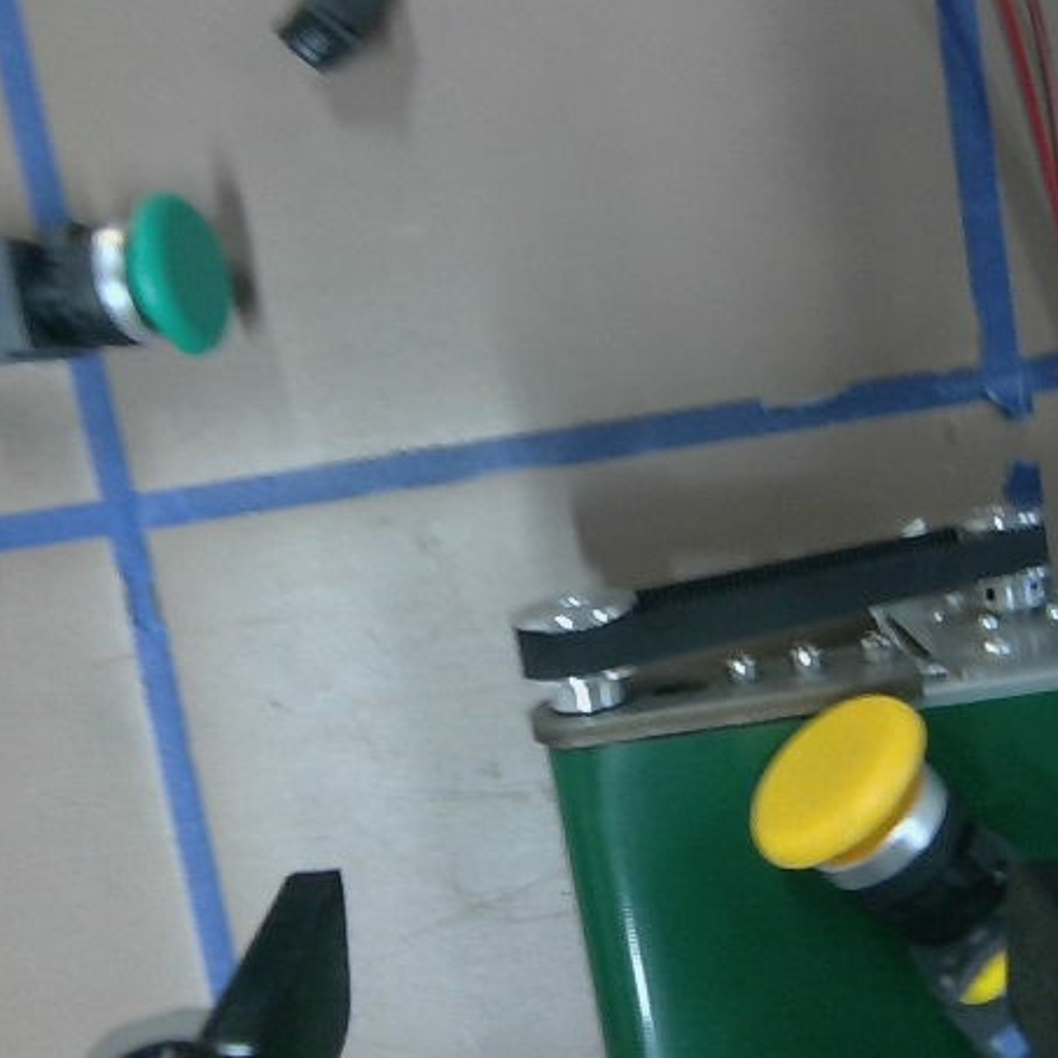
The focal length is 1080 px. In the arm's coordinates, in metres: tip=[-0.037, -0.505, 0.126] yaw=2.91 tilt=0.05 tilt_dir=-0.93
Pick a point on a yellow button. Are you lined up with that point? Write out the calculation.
Yellow button: pixel (839, 783)
Going straight down, the gripper lands at: (656, 753)
Gap right in the image: about 0.035 m
Gap up in the image: about -0.001 m
Image right, in the arm's axes = (cos(yaw), sin(yaw)) = (cos(2.91), sin(2.91)) = (-0.973, 0.230)
Image up, in the arm's axes = (-sin(yaw), cos(yaw)) = (-0.230, -0.973)
Move = gap right * image right + gap up * image up = 0.035 * (-0.973, 0.230) + (-0.001) * (-0.230, -0.973) = (-0.034, 0.009) m
New position = tip + move = (-0.037, -0.505) + (-0.034, 0.009) = (-0.071, -0.496) m
Distance to move = sqrt((-0.034)^2 + 0.009^2) = 0.035 m
Lined up (within 0.02 m)? 0.035 >= 0.02, so no
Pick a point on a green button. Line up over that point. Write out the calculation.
Green button: pixel (173, 258)
Going straight down, the gripper lands at: (656, 753)
Gap right in the image: about -0.110 m
Gap up in the image: about 0.109 m
Image right, in the arm's axes = (cos(yaw), sin(yaw)) = (cos(2.91), sin(2.91)) = (-0.973, 0.230)
Image up, in the arm's axes = (-sin(yaw), cos(yaw)) = (-0.230, -0.973)
Move = gap right * image right + gap up * image up = -0.110 * (-0.973, 0.230) + 0.109 * (-0.230, -0.973) = (0.082, -0.131) m
New position = tip + move = (-0.037, -0.505) + (0.082, -0.131) = (0.045, -0.636) m
Distance to move = sqrt(0.082^2 + (-0.131)^2) = 0.155 m
Already lined up (within 0.02 m)? 0.155 >= 0.02, so no
